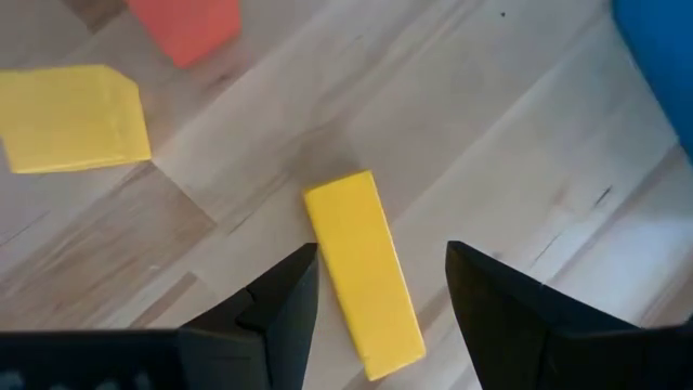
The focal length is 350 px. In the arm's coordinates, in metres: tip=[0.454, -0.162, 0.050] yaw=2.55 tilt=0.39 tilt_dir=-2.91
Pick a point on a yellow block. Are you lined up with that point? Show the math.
Yellow block: at (344, 209)
Going straight down, the gripper lands at: (353, 233)
Gap right in the image ≈ -0.004 m
Gap up in the image ≈ 0.010 m
Image right, in the arm's axes = (cos(yaw), sin(yaw)) = (cos(2.55), sin(2.55)) = (-0.830, 0.558)
Image up, in the arm's axes = (-sin(yaw), cos(yaw)) = (-0.558, -0.830)
Move = gap right × image right + gap up × image up = -0.004 × (-0.830, 0.558) + 0.010 × (-0.558, -0.830) = (-0.002, -0.011) m
Goal = tip + move = (0.454, -0.162) + (-0.002, -0.011) = (0.452, -0.173) m
Distance to move = √((-0.002)² + (-0.011)²) = 0.011 m
Lined up (within 0.02 m)? 0.011 < 0.02, so yes
